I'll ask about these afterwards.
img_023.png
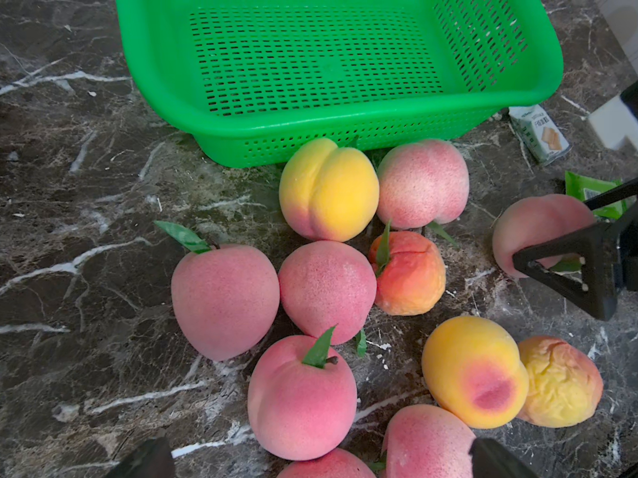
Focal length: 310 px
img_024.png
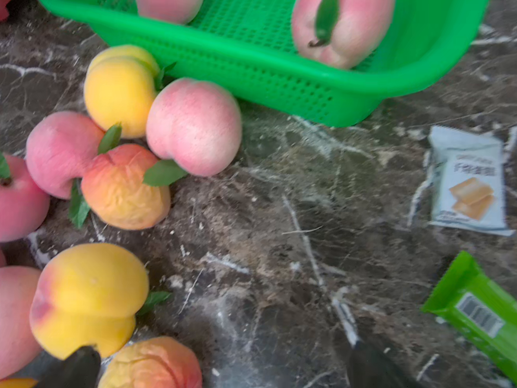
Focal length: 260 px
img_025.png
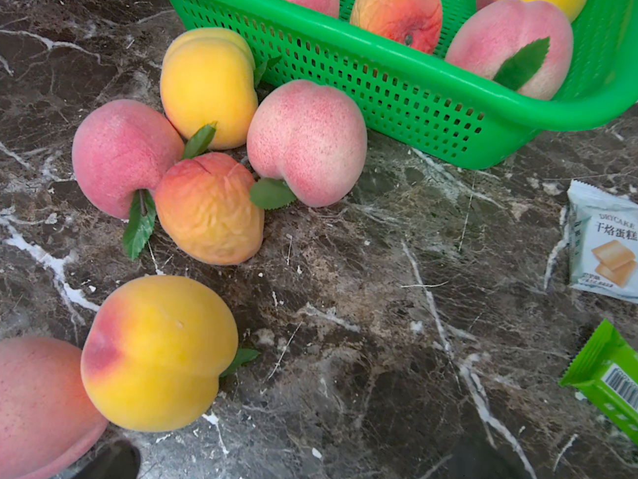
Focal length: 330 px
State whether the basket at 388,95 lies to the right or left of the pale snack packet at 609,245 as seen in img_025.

Left.

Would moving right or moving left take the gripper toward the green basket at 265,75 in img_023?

Left.

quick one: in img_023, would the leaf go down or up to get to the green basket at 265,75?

Up.

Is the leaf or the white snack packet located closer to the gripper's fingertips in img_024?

The leaf.

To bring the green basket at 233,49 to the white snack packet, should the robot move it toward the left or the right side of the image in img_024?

Right.

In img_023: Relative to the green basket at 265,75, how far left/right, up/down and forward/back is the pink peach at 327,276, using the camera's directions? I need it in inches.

2.4 inches to the right, 7.7 inches down, 4.1 inches back.

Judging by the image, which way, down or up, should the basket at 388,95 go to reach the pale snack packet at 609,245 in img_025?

Down.

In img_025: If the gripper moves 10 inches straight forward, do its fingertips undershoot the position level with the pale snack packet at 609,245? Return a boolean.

False

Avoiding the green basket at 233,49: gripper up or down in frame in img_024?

Down.

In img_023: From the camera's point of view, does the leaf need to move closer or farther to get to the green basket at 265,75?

Farther.

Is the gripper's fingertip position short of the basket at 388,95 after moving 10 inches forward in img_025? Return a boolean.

False

